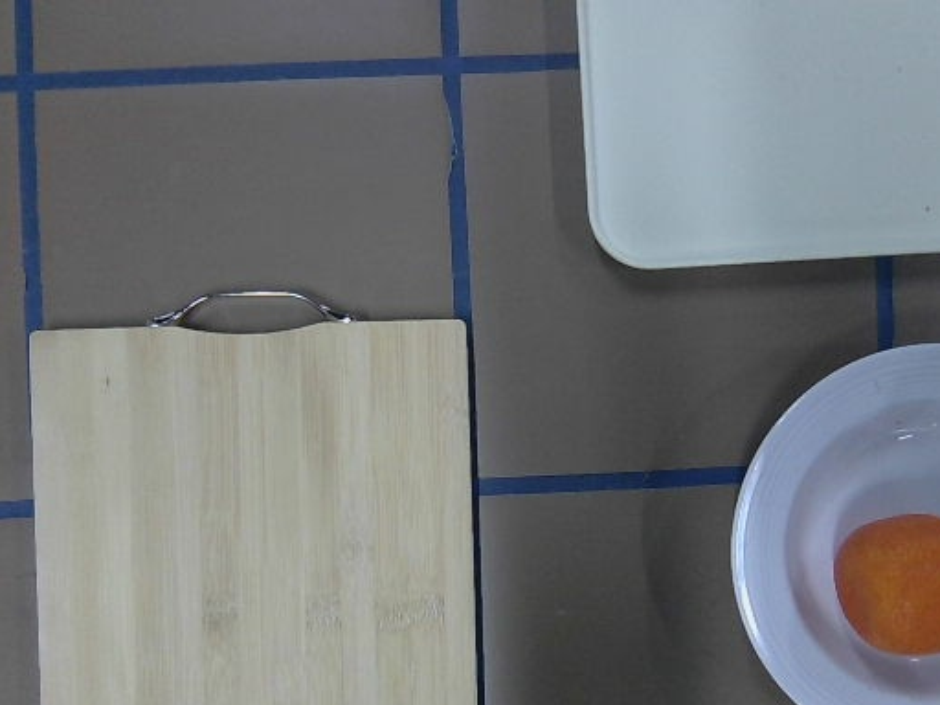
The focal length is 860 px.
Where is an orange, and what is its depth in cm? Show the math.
Location: (913, 573)
Edges: (902, 517), (929, 652)
Size in pixels = √((929 − 902)² + (652 − 517)²) = 138 px
Real size ≈ 7.0 cm
Depth = focal length × real size / size in pixels = 860 × 7.0 / 138 = 43.6 cm
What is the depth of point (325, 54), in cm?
46.7
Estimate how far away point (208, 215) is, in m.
0.474
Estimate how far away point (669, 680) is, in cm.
49.1
